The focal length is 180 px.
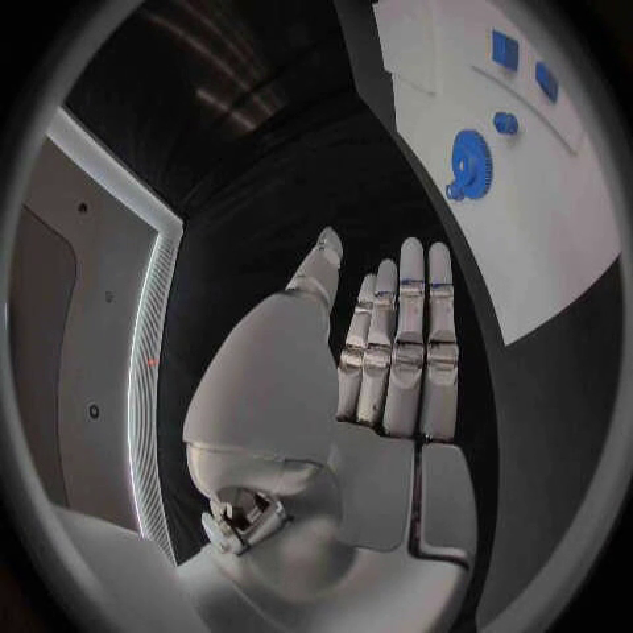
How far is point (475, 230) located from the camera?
0.525 ft

